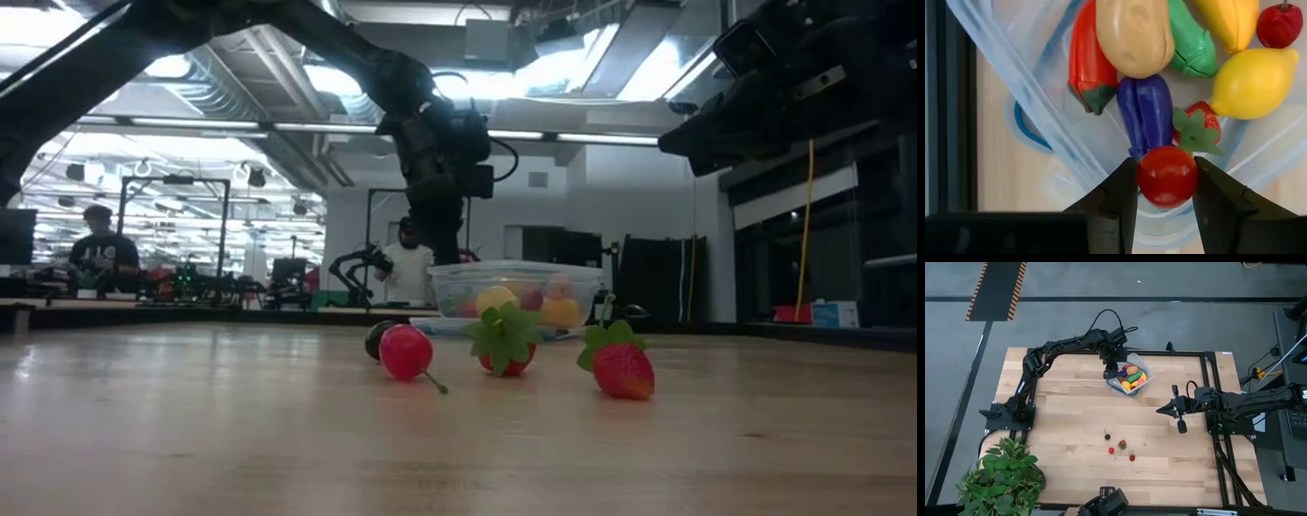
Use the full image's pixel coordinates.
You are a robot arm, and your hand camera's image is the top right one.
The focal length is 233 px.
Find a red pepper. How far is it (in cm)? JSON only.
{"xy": [1084, 64], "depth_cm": 13.1}
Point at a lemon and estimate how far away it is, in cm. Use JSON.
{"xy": [1253, 81], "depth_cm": 13.0}
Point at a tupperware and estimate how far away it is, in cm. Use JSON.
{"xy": [1019, 78], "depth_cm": 16.6}
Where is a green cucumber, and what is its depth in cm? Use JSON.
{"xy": [1191, 43], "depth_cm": 14.0}
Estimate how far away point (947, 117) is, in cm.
16.3
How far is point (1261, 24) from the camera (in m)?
0.144
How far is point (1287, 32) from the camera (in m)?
0.140
